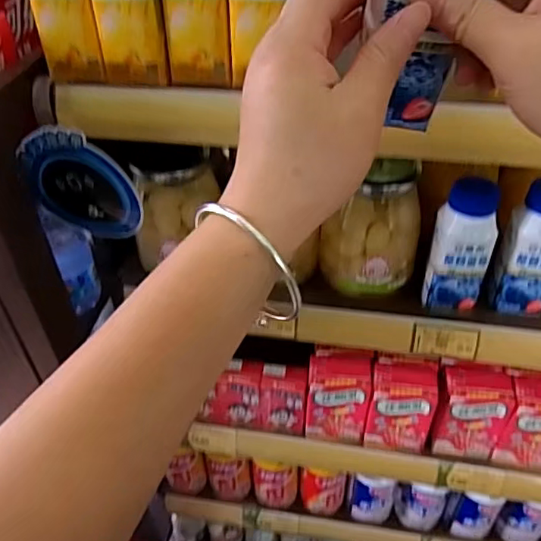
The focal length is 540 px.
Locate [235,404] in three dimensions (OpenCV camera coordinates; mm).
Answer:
(-40, 154, 625)

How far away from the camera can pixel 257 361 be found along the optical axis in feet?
2.017

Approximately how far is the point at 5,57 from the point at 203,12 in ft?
0.576

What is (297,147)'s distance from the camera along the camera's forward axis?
222mm

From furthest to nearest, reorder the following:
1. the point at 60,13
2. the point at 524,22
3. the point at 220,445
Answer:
the point at 220,445 → the point at 60,13 → the point at 524,22

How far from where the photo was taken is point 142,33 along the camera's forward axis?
40.2cm

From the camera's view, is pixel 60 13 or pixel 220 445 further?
pixel 220 445

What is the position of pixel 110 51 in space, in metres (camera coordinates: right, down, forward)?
(-0.123, -0.168, 0.418)

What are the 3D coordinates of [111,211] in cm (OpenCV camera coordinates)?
(-13.2, -4.9, 45.2)

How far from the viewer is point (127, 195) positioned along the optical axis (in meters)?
0.435

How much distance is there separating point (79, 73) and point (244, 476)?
55.8 cm

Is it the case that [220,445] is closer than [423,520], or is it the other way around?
[220,445]

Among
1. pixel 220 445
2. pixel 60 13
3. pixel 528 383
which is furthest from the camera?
pixel 220 445

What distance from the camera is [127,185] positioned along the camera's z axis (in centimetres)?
42.9

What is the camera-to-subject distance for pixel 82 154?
1.344 feet

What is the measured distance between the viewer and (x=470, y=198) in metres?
0.477

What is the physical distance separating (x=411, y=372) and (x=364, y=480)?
0.192 meters

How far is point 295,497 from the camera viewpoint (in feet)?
2.547

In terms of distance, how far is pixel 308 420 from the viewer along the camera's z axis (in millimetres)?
624

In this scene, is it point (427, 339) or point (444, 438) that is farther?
point (444, 438)

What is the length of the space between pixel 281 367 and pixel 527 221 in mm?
294

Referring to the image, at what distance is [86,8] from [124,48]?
1.48 inches

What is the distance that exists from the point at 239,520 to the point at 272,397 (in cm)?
30.0
